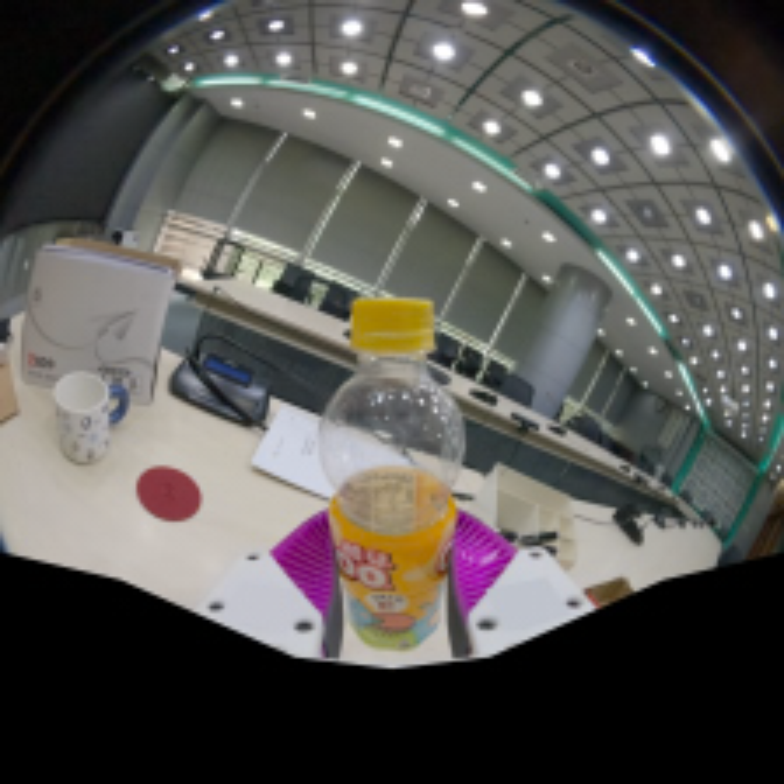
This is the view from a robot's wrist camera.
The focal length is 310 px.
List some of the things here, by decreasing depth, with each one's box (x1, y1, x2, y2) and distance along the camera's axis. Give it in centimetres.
black conference microphone: [511, 413, 539, 434]; 195.1 cm
black conference microphone: [612, 504, 644, 546]; 89.5 cm
white box: [466, 462, 578, 570]; 51.2 cm
white paper: [252, 406, 332, 500]; 48.9 cm
red round coaster: [136, 469, 200, 522]; 28.1 cm

